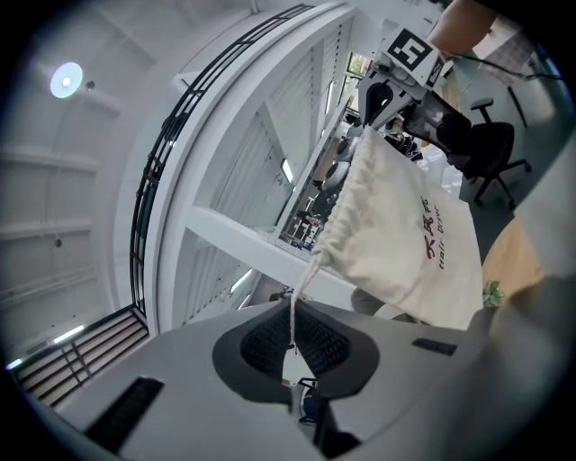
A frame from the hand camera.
I'd like the distance from the camera to the point at (300, 228).
About 20.1 feet
I'd like the distance from the camera to the point at (204, 311).
About 8.4 feet
I'd like the distance from the camera to the point at (201, 211).
About 3.4 feet
I'd like the distance from the camera to the point at (212, 284).
About 8.7 feet
I'd like the distance from the camera to the point at (246, 255).
About 3.4 feet
